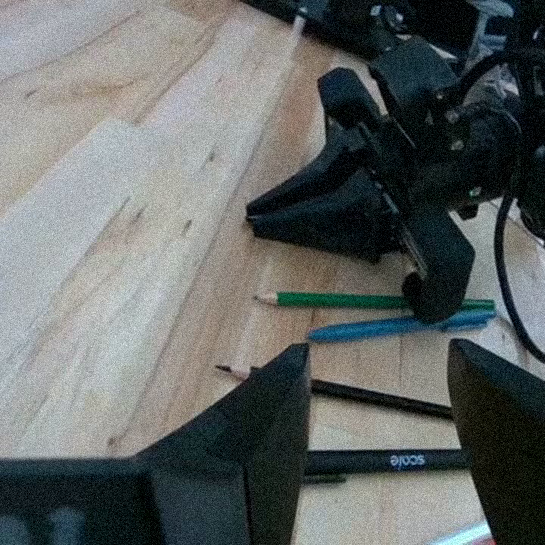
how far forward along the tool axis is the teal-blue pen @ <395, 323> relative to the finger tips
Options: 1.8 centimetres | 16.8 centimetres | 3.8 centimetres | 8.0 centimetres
16.8 centimetres
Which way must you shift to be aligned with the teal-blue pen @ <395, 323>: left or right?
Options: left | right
right
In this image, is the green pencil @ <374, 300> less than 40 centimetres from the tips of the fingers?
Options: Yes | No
Yes
